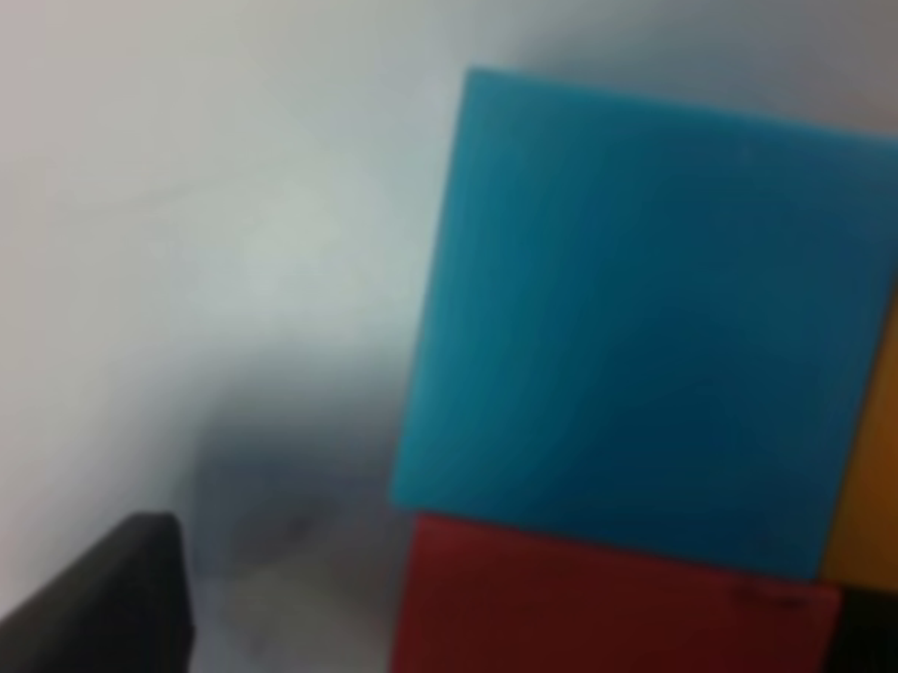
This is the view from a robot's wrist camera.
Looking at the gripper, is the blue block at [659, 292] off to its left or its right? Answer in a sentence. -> Compared with the jaws, the blue block at [659, 292] is off to the right.
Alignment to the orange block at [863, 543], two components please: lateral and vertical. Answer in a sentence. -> In the wrist camera view, aligning the jaws with the orange block at [863, 543] takes a move of 38mm to the right and 22mm up.
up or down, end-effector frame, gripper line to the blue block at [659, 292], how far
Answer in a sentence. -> In the gripper frame, the vertical correction needed to align with the blue block at [659, 292] is 45mm up.
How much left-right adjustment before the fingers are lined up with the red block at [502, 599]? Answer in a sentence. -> For the fingers to line up with the red block at [502, 599], the hand should shift 3mm to the right.
